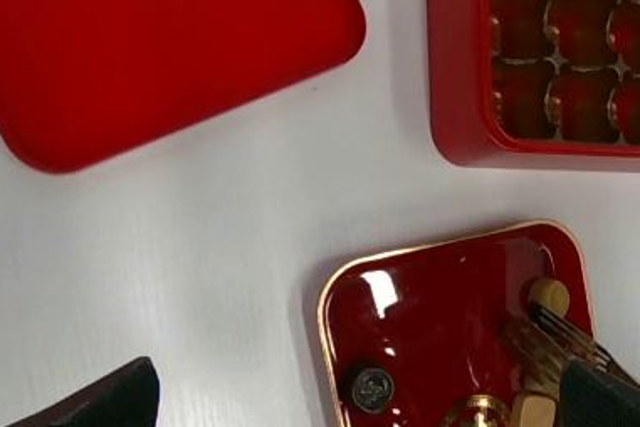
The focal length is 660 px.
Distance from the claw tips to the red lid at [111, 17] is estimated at 25 centimeters.
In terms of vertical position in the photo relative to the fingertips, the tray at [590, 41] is further up.
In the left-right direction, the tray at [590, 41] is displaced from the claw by 12 centimeters to the right.
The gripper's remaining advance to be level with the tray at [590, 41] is 25 centimeters.
